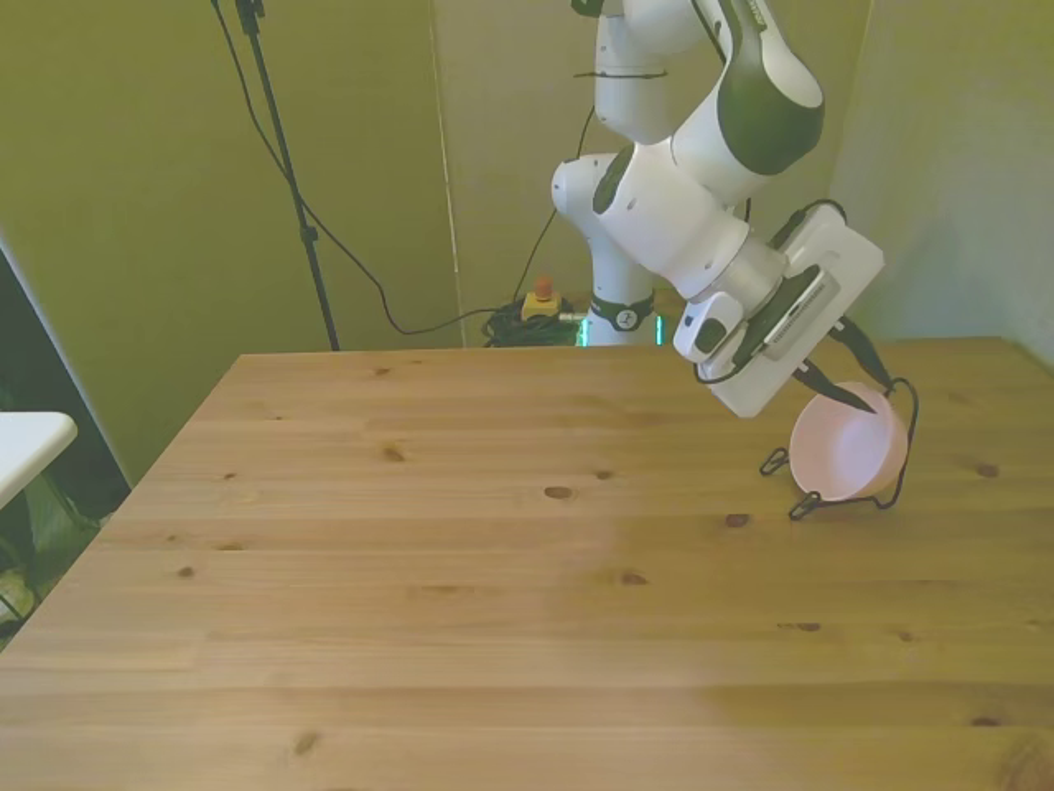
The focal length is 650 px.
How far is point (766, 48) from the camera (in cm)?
55.0
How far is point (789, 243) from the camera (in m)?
0.604
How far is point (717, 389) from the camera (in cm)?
61.7
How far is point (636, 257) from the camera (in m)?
0.596
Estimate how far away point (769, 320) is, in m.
0.609
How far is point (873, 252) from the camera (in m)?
0.592
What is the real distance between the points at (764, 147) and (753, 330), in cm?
16.1
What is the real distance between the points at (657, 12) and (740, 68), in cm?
18.5
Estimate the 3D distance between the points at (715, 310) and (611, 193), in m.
0.139
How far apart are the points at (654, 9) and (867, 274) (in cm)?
34.7
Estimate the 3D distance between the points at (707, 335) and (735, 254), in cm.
7.5
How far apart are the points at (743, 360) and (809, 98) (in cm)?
22.8
